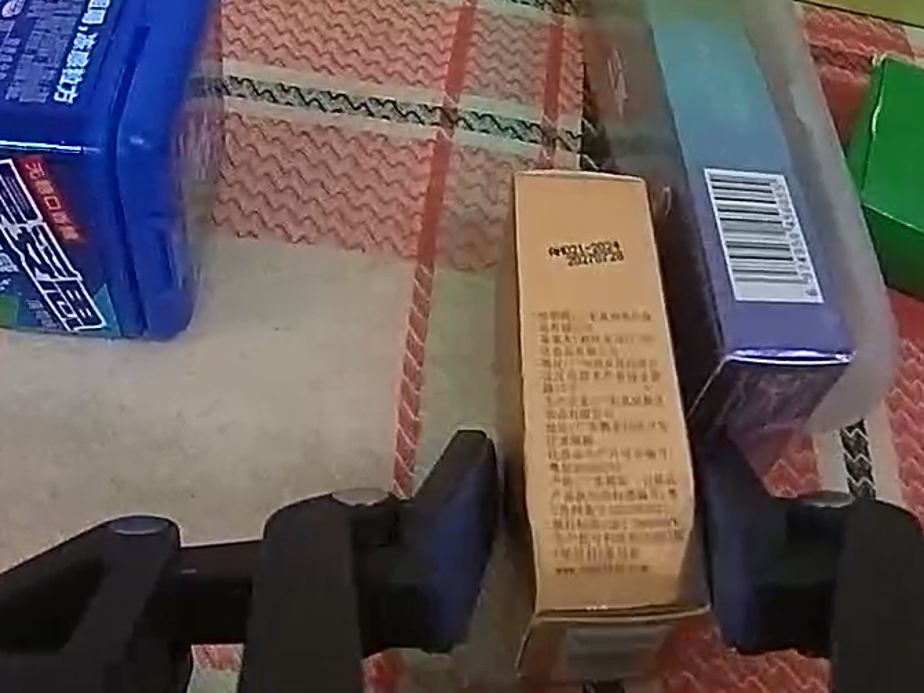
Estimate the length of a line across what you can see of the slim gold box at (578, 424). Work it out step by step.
Physical span ≈ 2.3 cm
Edges: (516, 429), (685, 417)
Apparent span = sqrt((685 - 516)^2 + (429 - 417)^2) = 169 px
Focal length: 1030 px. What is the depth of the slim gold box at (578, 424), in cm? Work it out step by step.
Depth = focal length * physical span / apparent span = 1030 * 2.3 / 169 = 14.0 cm
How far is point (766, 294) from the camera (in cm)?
15.7
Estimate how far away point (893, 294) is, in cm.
21.9
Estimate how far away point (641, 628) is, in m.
0.12
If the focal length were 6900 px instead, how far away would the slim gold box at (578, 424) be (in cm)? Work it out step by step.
Depth = focal length * physical span / apparent span = 6900 * 2.3 / 169 = 93.9 cm
